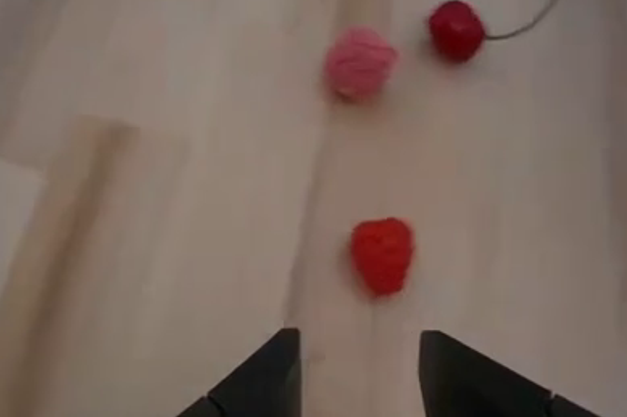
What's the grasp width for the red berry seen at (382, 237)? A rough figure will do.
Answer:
2 cm
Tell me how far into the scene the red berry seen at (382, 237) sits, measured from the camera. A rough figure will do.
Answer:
18 cm
